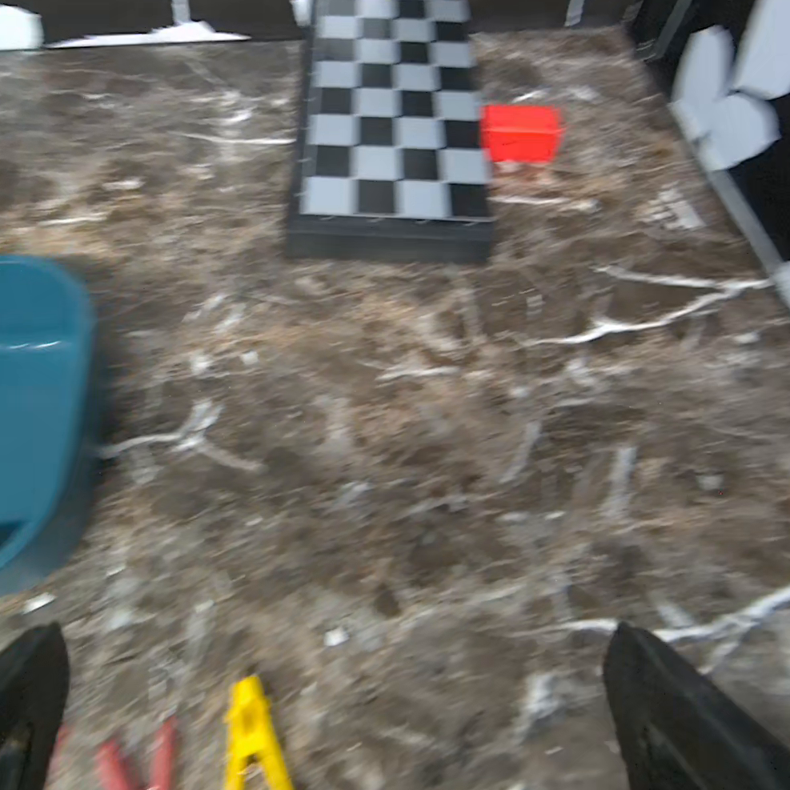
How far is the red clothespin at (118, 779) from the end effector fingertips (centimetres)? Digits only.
20.7
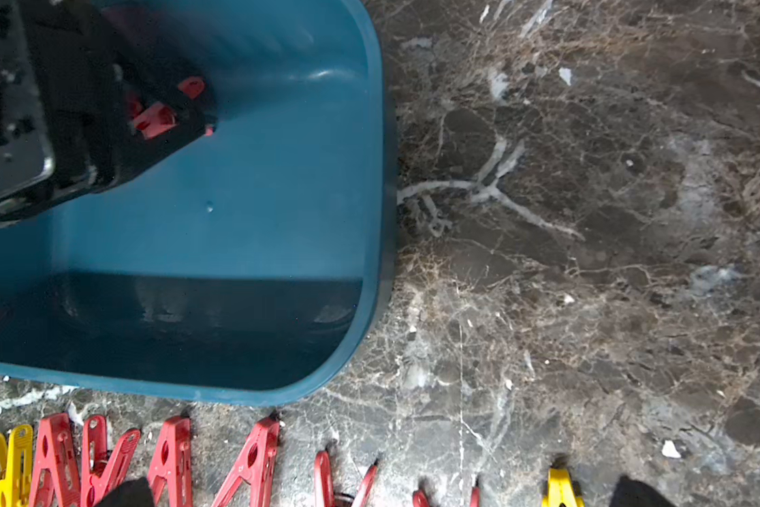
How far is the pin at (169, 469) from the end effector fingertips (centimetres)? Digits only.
20.0
